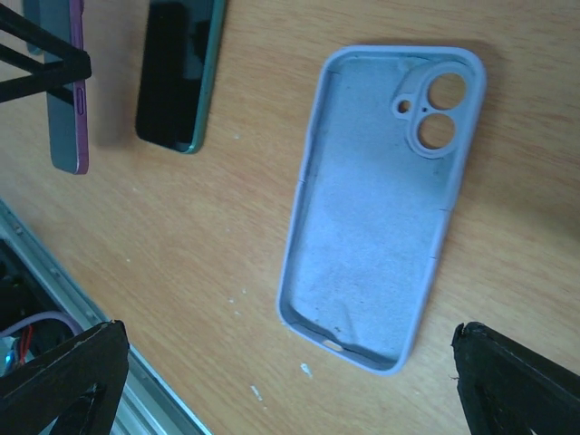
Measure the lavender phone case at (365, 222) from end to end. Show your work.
Real span ≈ 15.1 cm
Opposite edges: (332, 352), (412, 46)
Span in pixels = √((412 − 332)² + (352 − 46)²) = 316 px
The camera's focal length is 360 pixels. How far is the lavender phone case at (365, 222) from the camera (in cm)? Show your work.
Depth = focal length × real span ÷ span in pixels = 360 × 15.1 ÷ 316 = 17.2 cm
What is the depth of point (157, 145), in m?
0.26
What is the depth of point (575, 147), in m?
0.13
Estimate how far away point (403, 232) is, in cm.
16.8
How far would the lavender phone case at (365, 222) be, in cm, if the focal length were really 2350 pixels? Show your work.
Depth = focal length × real span ÷ span in pixels = 2350 × 15.1 ÷ 316 = 112.3 cm
